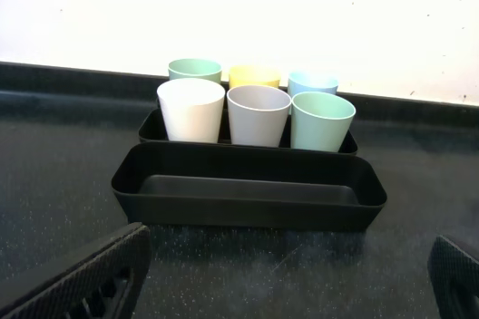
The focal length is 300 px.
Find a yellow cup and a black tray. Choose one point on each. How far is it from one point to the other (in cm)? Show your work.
Yellow cup: pixel (239, 72), depth ≈ 42.4 cm
Black tray: pixel (185, 183), depth ≈ 33.3 cm
Gap in the image plane ≈ 16.0 cm
Depth gap = 42.4 - 33.3 = 9.1 cm
Distance = √(gap in the image plane² + depth gap²) = √(16.0² + 9.1²) = 18.4 cm
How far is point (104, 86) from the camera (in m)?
0.471
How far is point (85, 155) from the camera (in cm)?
35.9
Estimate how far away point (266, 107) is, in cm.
37.1
